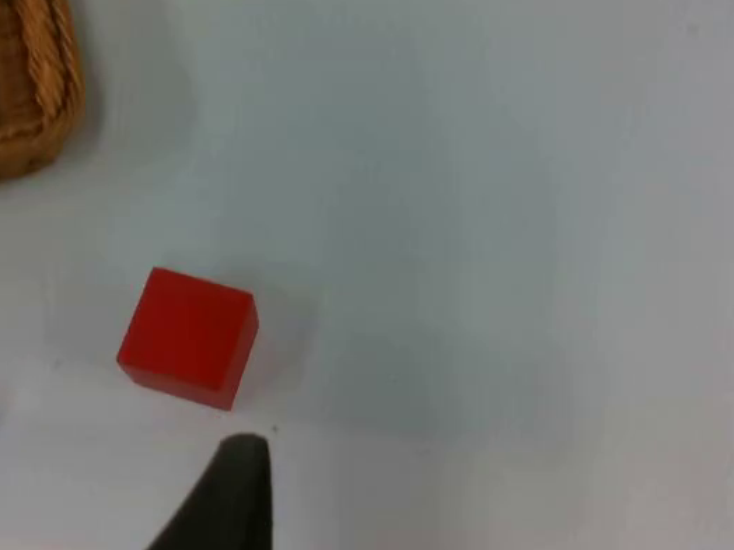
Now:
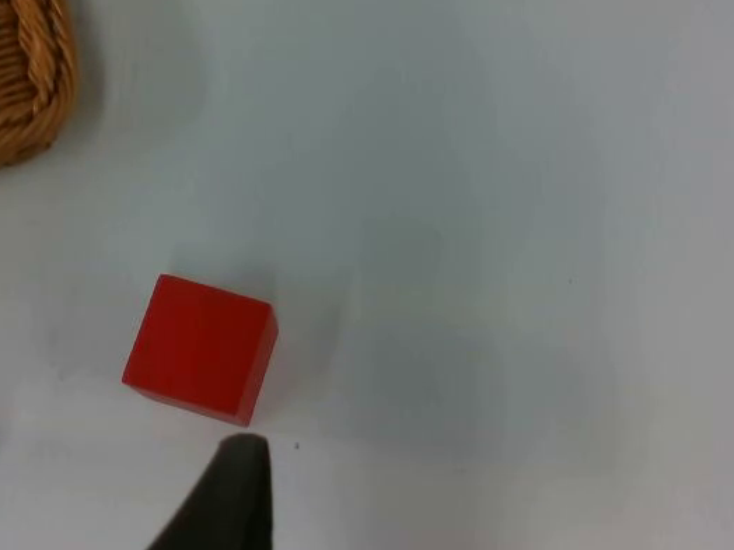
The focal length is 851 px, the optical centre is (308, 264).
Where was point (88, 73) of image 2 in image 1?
[90, 100]
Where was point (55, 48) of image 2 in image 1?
[64, 71]
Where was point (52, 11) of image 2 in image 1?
[63, 40]
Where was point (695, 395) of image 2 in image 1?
[632, 386]
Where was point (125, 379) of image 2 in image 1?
[119, 359]
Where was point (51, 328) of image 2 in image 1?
[49, 323]
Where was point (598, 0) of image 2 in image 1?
[544, 46]
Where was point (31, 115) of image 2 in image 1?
[41, 127]
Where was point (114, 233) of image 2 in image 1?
[109, 239]
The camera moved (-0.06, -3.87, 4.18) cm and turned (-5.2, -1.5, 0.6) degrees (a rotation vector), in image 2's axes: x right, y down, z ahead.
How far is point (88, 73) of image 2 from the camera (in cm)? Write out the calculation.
Same point in image 1: (90, 100)
Lens distortion: small
With the camera's turn undone = (90, 100) rotated by (5.2, 1.5, -0.6) degrees = (107, 22)
Disparity in y = 22 − 73 = -51 px
Pixels from centre = 22 − 264 = -242 px
Depth = (focal length × move down − pixels from centre × move ahead) ÷ disparity = (851 × (-3.87) − (-242) × 4.18) ÷ (-51) = (-3293.37 − (-1011.56)) ÷ (-51) = -2281.81 ÷ (-51) = 44.7 cm
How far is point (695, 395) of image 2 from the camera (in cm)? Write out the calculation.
Same point in image 1: (632, 386)
Lens distortion: small
With the camera's turn undone = (632, 386) rotated by (5.2, 1.5, -0.6) degrees = (656, 305)
Disparity in y = 305 − 395 = -90 px
Pixels from centre = 305 − 264 = 41 px
Depth = (focal length × move down − pixels from centre × move ahead) ÷ disparity = (851 × (-3.87) − 41 × 4.18) ÷ (-90) = (-3293.37 − 171.38) ÷ (-90) = -3464.75 ÷ (-90) = 38.5 cm
